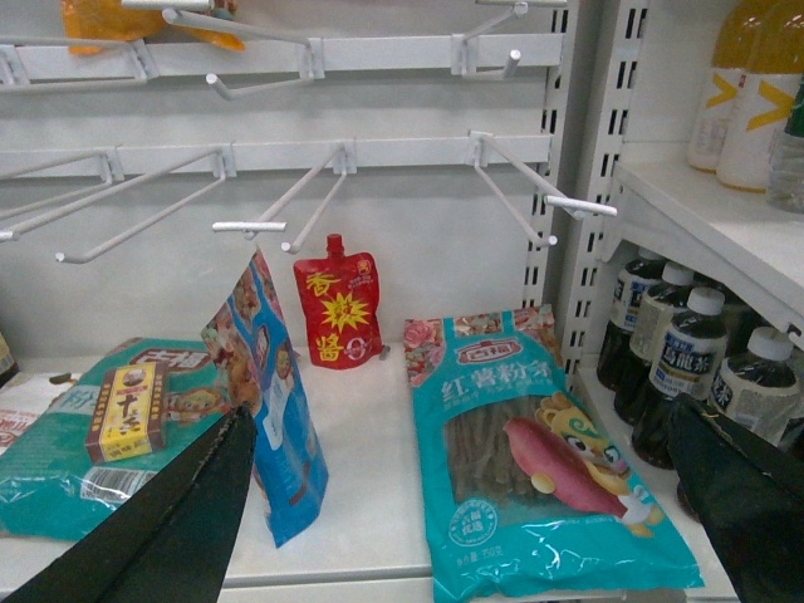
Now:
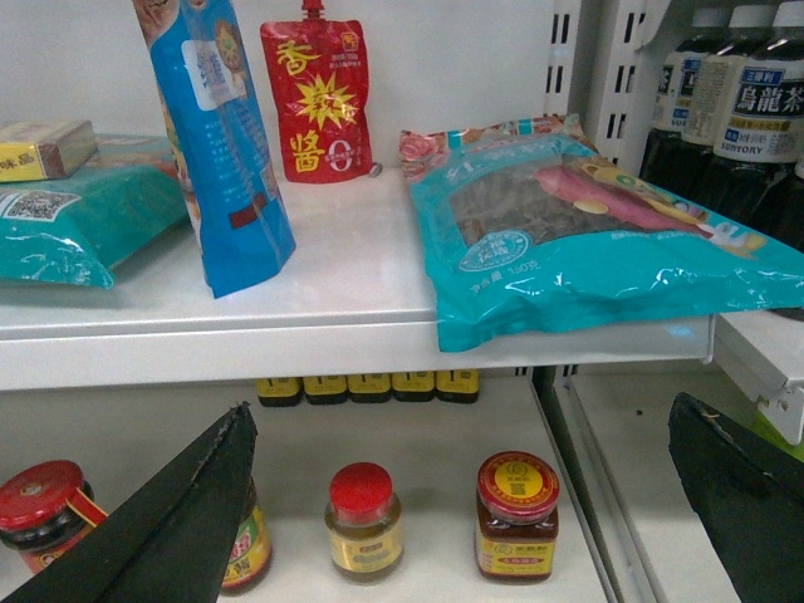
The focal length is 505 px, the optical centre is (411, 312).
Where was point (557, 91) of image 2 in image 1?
[533, 283]
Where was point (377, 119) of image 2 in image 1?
[386, 308]
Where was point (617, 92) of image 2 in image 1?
[583, 285]
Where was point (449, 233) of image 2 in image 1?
[442, 474]
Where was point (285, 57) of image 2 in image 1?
[313, 283]
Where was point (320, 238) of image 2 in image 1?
[345, 460]
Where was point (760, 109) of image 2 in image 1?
[678, 365]
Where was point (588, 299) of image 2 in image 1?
[534, 579]
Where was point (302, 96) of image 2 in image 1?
[325, 309]
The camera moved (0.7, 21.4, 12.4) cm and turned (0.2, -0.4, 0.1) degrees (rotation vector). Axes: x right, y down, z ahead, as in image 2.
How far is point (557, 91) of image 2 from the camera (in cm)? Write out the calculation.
Same point in image 1: (533, 283)
Lens distortion: small
Corrected for the turn = (533, 283) rotated by (-0.2, 0.4, -0.1) degrees = (537, 285)
Parallax in y = 285 - 91 = 194 px
Pixels from centre = 285 - 312 = -27 px
Depth = (focal length * move down - pixels from centre * move ahead) / parallax = (505 * 21.4 - (-27) * 12.4) / 194 = (10807 - (-334.8)) / 194 = 11141.8 / 194 = 57.4 cm
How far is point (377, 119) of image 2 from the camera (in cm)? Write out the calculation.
Same point in image 1: (386, 308)
Lens distortion: small
Corrected for the turn = (386, 308) rotated by (-0.2, 0.4, -0.1) degrees = (390, 310)
Parallax in y = 310 - 119 = 191 px
Pixels from centre = 310 - 312 = -2 px
Depth = (focal length * move down - pixels from centre * move ahead) / parallax = (505 * 21.4 - (-2) * 12.4) / 191 = (10807 - (-24.8)) / 191 = 10831.8 / 191 = 56.7 cm
